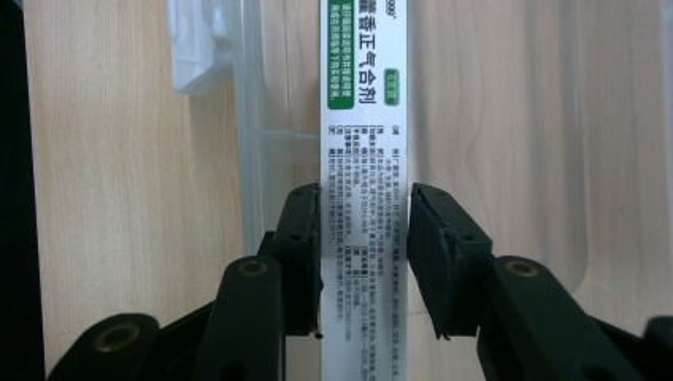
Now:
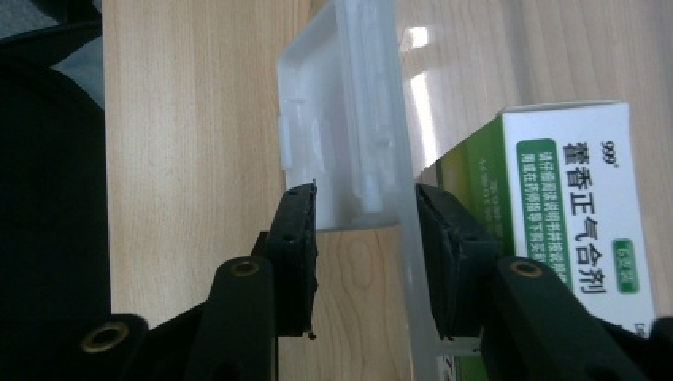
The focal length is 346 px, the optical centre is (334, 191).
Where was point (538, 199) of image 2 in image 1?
[338, 37]
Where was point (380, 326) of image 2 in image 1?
[274, 200]
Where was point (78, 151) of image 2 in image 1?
[1, 48]
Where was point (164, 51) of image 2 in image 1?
out of view
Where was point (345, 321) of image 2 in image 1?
[245, 195]
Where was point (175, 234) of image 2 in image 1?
[95, 116]
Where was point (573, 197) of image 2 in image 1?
[361, 36]
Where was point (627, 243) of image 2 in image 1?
[395, 71]
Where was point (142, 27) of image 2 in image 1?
out of view
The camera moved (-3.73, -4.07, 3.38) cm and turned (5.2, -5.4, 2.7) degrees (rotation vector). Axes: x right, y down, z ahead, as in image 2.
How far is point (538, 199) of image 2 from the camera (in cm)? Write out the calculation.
Match in image 1: (338, 37)
Lens distortion: small
Without the rotation = (338, 37) rotated by (-5.2, 5.4, -2.7) degrees = (364, 72)
Disparity in x = 364 - 538 = -174 px
Pixels from centre = 364 - 334 = 30 px
Depth = (focal length · move right - pixels from centre · move ahead) / disparity = (346 · (-3.73) - 30 · 3.38) / (-174) = (-1290.58 - 101.4) / (-174) = -1391.98 / (-174) = 8.0 cm
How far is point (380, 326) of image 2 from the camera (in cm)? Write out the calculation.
Match in image 1: (274, 200)
Lens distortion: small
Without the rotation = (274, 200) rotated by (-5.2, 5.4, -2.7) degrees = (308, 233)
Disparity in y = 233 - 326 = -93 px
Pixels from centre = 233 - 191 = 42 px
Depth = (focal length · move down - pixels from centre · move ahead) / disparity = (346 · (-4.07) - 42 · 3.38) / (-93) = (-1408.22 - 141.96) / (-93) = -1550.18 / (-93) = 16.7 cm
